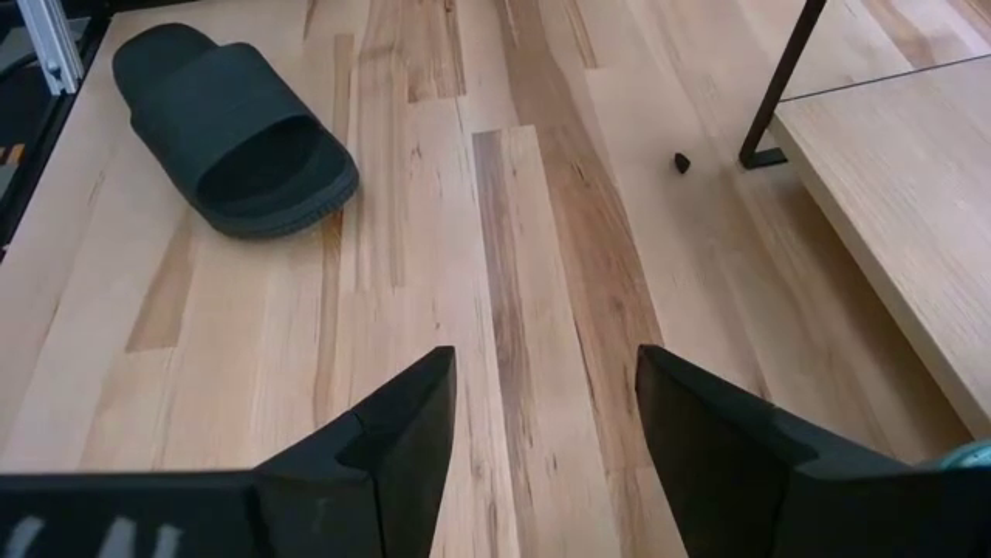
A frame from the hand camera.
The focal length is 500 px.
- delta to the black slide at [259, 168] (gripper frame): 168 mm to the left; 11 mm up; 227 mm forward
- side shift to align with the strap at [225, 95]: 181 mm to the left
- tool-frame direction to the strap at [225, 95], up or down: up
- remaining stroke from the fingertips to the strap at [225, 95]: 225 mm
